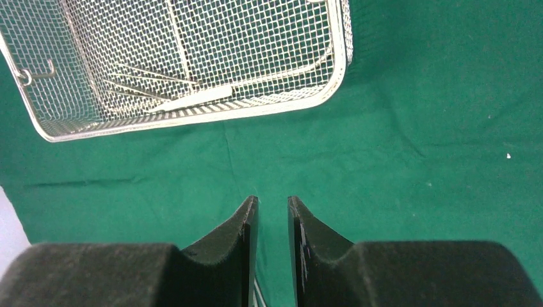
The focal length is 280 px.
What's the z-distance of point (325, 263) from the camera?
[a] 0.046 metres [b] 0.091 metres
[a] 0.046 metres

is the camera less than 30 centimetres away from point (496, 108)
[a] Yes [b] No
[a] Yes

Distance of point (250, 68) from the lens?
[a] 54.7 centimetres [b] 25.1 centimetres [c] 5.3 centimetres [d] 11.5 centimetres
[b] 25.1 centimetres

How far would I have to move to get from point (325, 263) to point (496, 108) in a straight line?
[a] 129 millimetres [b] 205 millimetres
[b] 205 millimetres

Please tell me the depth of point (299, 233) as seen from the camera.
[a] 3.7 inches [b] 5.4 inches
[a] 3.7 inches

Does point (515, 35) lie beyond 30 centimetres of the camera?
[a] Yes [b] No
[b] No

